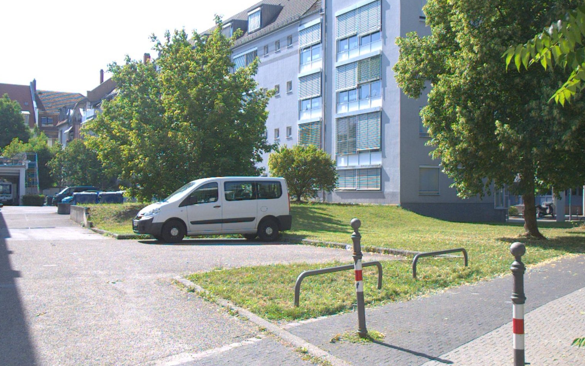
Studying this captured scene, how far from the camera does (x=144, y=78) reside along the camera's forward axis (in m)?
28.1

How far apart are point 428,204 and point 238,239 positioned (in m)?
17.4

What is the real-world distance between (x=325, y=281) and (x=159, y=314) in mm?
2943

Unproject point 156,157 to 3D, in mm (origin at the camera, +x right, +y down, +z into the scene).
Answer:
(-5732, -1022, 26108)

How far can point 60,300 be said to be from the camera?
8.03 metres

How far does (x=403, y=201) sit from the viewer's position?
34.3 metres

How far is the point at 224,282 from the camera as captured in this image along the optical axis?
30.1 ft

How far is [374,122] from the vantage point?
36117mm

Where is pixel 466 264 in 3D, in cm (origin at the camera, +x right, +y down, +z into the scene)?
(315, 140, 1138)

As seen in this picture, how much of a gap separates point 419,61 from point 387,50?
15.6m

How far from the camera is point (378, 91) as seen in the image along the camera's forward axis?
36.6 m

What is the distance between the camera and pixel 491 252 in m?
14.1

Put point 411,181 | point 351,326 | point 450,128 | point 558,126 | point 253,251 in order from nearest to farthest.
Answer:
point 351,326, point 253,251, point 558,126, point 450,128, point 411,181

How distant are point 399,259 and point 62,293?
5983 mm

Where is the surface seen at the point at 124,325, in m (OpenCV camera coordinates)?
(-1.79, 1.44, 6.60)

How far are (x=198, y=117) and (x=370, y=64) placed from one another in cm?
1348

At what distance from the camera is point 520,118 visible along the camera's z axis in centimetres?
1781

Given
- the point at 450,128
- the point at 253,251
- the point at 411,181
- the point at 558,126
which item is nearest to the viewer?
the point at 253,251

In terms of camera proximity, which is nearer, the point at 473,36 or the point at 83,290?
the point at 83,290

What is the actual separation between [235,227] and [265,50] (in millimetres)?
30569

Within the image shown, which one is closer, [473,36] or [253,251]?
[253,251]

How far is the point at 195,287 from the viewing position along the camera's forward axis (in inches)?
344

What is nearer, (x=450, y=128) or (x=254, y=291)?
(x=254, y=291)
